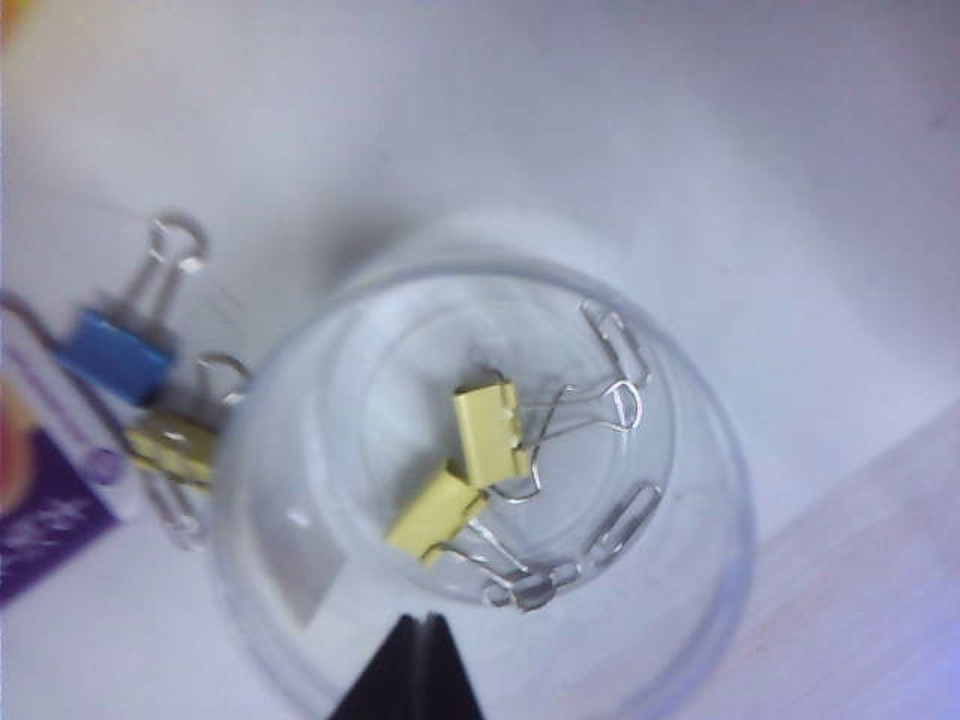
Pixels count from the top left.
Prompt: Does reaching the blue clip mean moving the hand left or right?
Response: left

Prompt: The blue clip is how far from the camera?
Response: around 18.0cm

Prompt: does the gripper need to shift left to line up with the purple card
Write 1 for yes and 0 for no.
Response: 1

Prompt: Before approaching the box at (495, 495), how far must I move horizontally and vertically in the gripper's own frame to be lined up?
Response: 0.9cm to the right / 4.5cm down

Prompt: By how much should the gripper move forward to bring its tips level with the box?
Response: around 8.2cm

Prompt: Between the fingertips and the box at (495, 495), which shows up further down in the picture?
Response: the fingertips

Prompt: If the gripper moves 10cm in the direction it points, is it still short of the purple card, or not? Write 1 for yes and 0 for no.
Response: 0

